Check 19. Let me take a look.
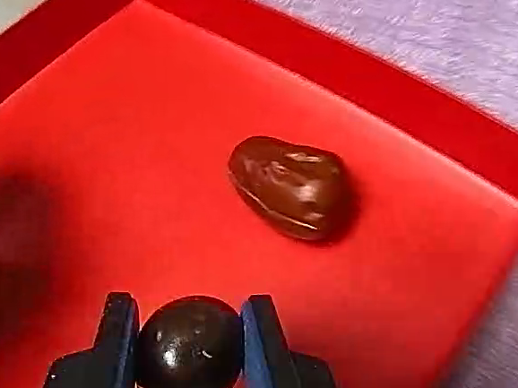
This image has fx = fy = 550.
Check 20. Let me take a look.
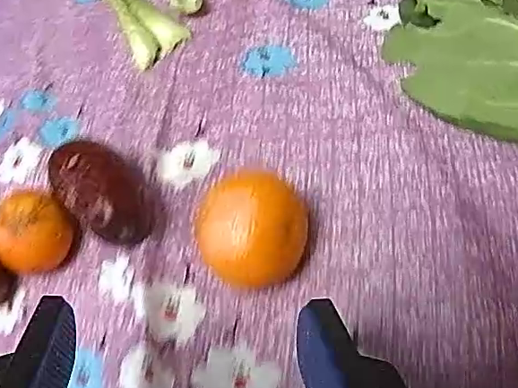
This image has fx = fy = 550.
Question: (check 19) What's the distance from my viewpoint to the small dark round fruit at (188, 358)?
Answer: 10.8 centimeters.

